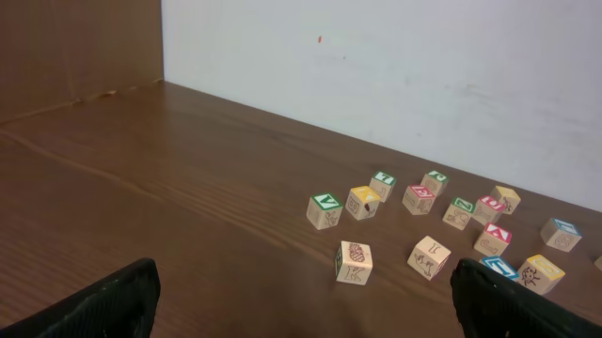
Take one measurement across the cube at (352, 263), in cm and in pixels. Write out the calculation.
True span ~ 4.0 cm
Opposite edges: (350, 283), (356, 243)
Apparent span = sqrt((356 - 350)**2 + (283 - 243)**2) = 40 px
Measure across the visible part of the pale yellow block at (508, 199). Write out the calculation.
True span ~ 4.3 cm
Opposite edges: (498, 186), (515, 209)
Apparent span = sqrt((515 - 498)**2 + (209 - 186)**2) = 29 px
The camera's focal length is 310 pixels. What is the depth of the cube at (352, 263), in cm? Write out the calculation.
Distance from the camera = focal length * true span / apparent span = 310 * 4.0 / 40 = 31.0 cm
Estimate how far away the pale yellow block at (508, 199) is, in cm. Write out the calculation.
Distance from the camera = focal length * true span / apparent span = 310 * 4.3 / 29 = 46.0 cm
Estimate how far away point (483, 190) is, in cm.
53.3
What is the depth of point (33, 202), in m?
0.323
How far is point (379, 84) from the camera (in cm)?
57.0
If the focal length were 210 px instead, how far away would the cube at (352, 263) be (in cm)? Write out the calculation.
Distance from the camera = focal length * true span / apparent span = 210 * 4.0 / 40 = 21.0 cm
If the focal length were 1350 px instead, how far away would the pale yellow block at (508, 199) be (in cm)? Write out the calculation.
Distance from the camera = focal length * true span / apparent span = 1350 * 4.3 / 29 = 200.2 cm
